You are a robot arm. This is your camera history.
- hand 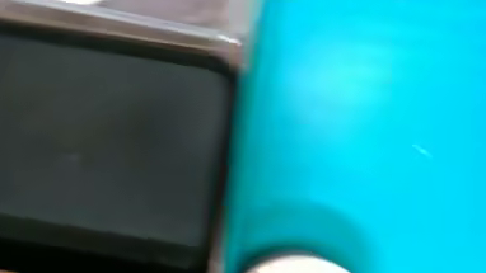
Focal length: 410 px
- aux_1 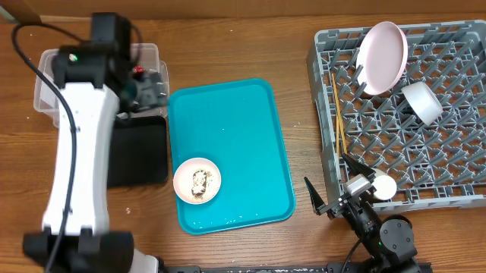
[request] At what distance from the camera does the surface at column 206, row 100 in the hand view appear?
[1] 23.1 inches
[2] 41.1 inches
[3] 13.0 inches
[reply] [3] 13.0 inches
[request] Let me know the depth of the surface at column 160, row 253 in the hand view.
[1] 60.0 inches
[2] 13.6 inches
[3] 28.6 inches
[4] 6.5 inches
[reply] [2] 13.6 inches
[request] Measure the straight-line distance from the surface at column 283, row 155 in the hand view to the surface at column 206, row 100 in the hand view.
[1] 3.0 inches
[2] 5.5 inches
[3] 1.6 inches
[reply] [1] 3.0 inches
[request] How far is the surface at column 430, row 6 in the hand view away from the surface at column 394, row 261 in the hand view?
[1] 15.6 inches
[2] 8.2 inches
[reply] [2] 8.2 inches
